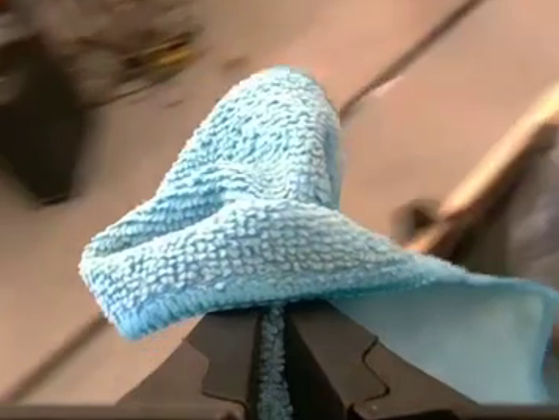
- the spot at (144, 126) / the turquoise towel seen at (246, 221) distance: 2641 mm
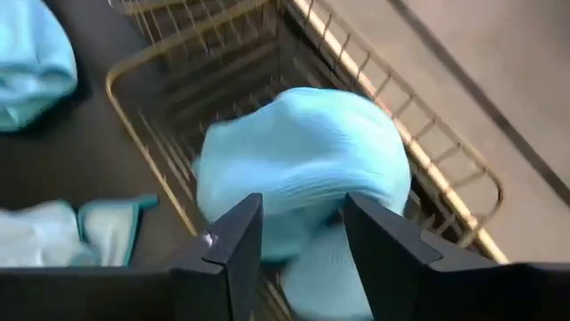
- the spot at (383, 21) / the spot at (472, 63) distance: 526 mm
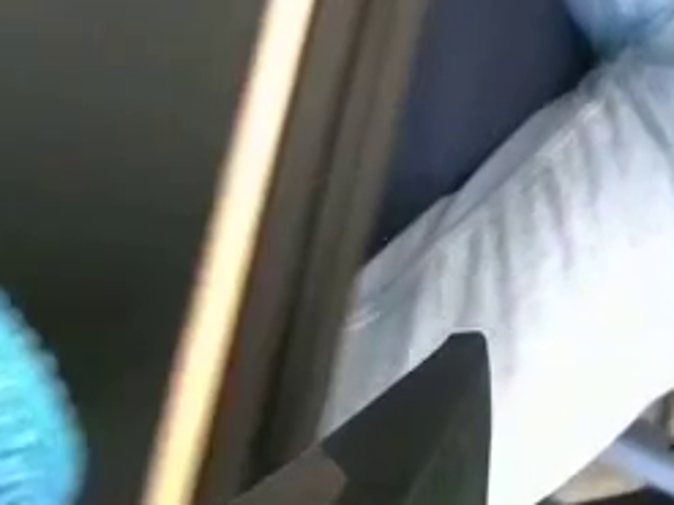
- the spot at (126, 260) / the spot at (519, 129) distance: 467 mm
